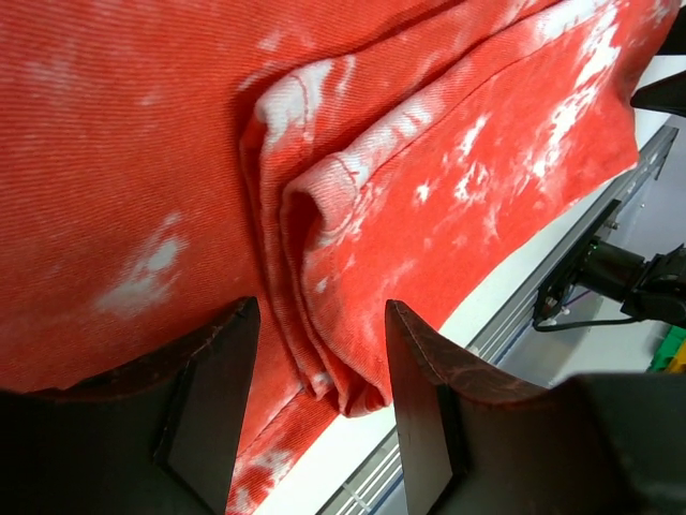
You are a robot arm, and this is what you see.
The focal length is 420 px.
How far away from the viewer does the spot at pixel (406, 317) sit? Roughly 12.0 cm from the viewpoint.
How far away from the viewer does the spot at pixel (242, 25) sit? Roughly 8.9 cm from the viewpoint.
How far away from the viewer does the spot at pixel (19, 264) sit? Roughly 7.8 cm from the viewpoint.
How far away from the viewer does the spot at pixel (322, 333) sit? Roughly 15.6 cm from the viewpoint.
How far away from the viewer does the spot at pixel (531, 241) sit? Roughly 37.7 cm from the viewpoint.
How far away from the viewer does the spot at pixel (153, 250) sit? Roughly 10.2 cm from the viewpoint.
